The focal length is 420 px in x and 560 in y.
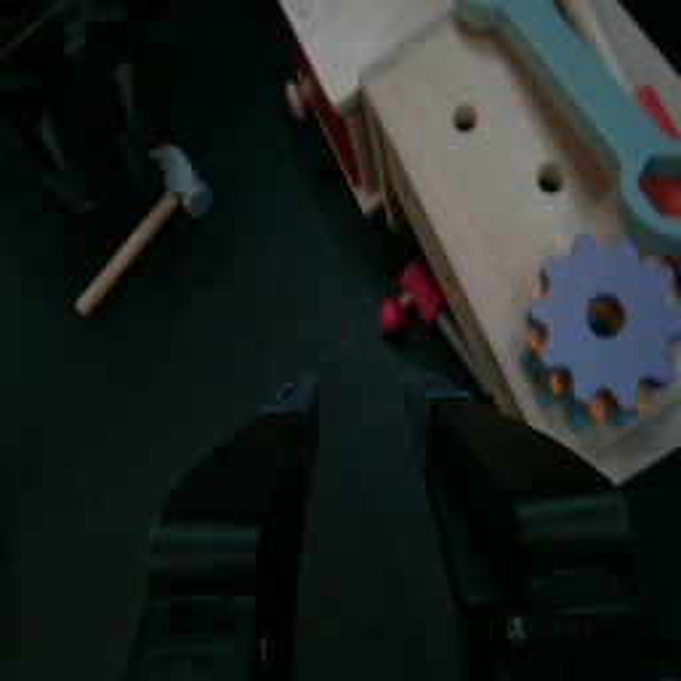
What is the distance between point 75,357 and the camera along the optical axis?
248 mm

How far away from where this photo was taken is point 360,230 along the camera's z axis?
0.224 meters

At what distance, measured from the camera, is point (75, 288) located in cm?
26.0

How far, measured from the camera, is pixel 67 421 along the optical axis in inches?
9.38

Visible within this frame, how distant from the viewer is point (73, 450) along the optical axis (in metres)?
0.233

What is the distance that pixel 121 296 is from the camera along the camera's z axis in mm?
250

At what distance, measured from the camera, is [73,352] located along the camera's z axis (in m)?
0.249

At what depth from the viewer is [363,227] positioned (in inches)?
8.84

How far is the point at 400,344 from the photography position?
20.6 centimetres
